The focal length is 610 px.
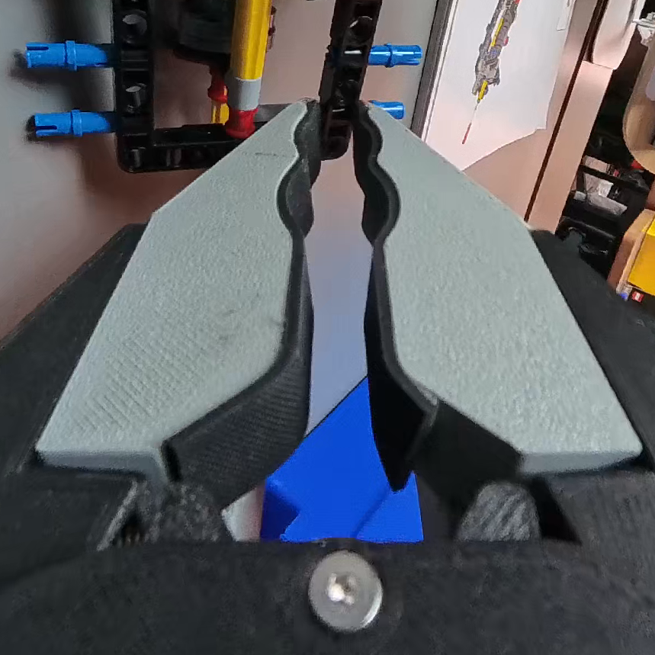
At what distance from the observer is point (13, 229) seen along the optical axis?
0.443 ft

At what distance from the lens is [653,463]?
0.069m

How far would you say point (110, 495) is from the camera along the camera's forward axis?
0.219 feet

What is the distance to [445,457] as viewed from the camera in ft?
0.247

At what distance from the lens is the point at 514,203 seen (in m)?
0.487

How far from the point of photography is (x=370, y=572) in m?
0.058
